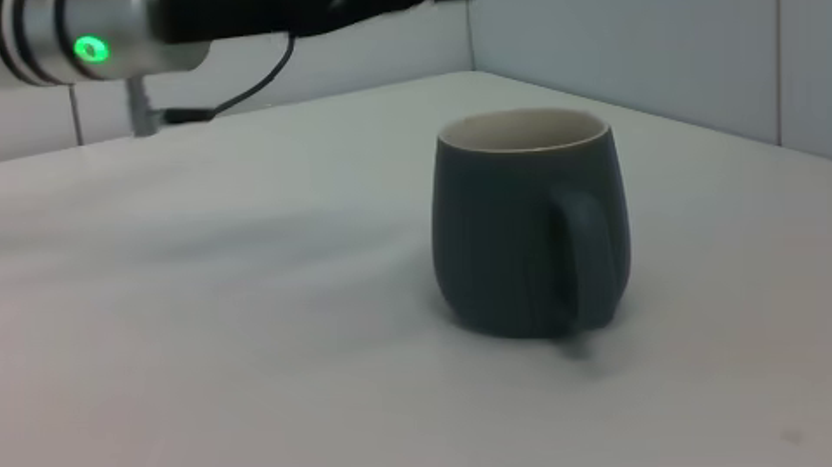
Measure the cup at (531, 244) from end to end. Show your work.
True size ≈ 11.2 cm
Edges: (531, 110), (531, 337)
Size in the image = 337 - 110 = 227 px
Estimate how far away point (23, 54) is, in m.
0.526
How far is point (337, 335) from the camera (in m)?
0.490
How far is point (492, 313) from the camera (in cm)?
47.5
